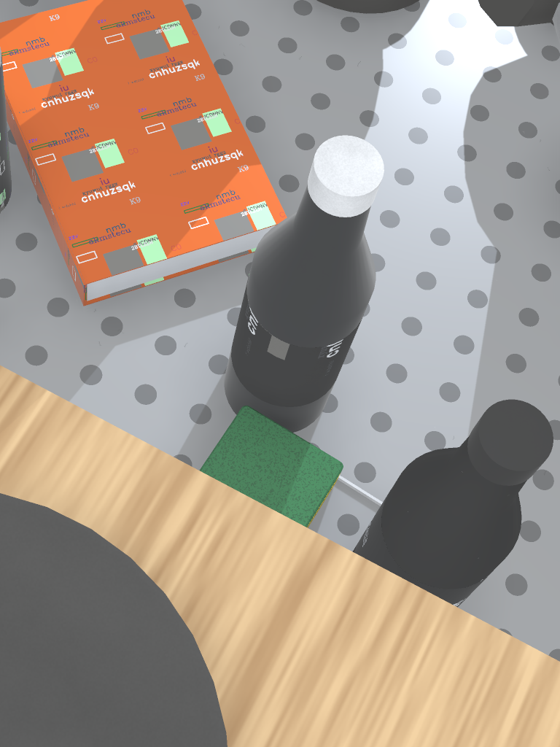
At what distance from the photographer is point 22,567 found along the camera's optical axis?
41.6 cm

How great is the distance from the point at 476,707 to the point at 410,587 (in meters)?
0.04

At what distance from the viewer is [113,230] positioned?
31.04 inches

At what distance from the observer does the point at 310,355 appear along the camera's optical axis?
2.247ft

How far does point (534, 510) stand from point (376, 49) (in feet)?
1.05

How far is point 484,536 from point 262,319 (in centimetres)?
15.6

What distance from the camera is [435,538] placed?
0.60 metres

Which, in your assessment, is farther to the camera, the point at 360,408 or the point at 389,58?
the point at 389,58

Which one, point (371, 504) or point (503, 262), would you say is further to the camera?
point (503, 262)

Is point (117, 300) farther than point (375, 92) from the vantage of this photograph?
No

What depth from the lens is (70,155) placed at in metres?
0.81

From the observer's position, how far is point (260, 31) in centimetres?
89.2

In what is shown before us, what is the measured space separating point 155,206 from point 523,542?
0.28 m

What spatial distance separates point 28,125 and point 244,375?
0.679 ft

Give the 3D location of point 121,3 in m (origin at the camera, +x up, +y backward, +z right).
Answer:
(0.227, -0.853, -0.097)

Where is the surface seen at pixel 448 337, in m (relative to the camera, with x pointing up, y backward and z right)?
(0.021, -0.820, 0.099)

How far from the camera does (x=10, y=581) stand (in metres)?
0.41

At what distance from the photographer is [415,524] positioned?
0.61 m

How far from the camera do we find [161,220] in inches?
31.31

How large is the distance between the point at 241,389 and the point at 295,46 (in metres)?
0.26

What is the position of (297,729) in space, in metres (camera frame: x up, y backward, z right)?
(-0.107, -0.418, 0.005)
